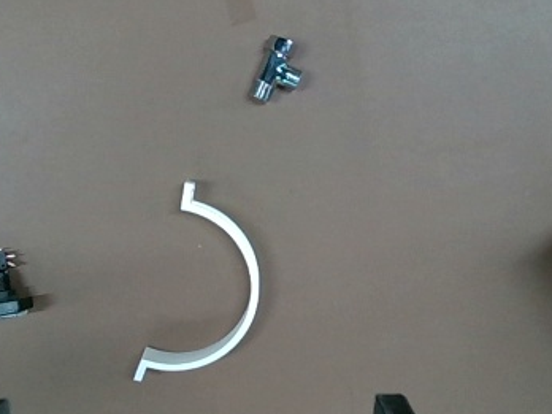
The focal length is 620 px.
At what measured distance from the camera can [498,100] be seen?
0.56m

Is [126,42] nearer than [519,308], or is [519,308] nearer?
[126,42]

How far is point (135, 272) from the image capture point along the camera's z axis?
0.57 meters

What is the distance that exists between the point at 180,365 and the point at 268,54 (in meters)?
0.29

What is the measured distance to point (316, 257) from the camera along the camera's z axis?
57.6 centimetres

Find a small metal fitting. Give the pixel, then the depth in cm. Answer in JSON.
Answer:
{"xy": [276, 72], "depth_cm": 53.5}

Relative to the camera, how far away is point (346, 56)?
55.2cm

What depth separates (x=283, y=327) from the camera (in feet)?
1.92

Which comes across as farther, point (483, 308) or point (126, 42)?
point (483, 308)

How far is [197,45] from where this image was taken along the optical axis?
21.47 inches

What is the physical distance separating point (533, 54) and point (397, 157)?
0.15 m

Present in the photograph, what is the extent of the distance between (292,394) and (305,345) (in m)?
0.05

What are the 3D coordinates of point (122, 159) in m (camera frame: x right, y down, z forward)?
(-0.141, -0.044, 0.557)

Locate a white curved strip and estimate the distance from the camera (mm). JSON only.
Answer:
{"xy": [254, 279], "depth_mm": 564}

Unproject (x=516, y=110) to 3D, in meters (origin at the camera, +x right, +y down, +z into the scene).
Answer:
(0.216, -0.088, 0.564)

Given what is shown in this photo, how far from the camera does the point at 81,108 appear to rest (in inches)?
21.64

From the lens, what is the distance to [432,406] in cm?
60.0

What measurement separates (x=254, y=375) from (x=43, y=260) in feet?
0.74
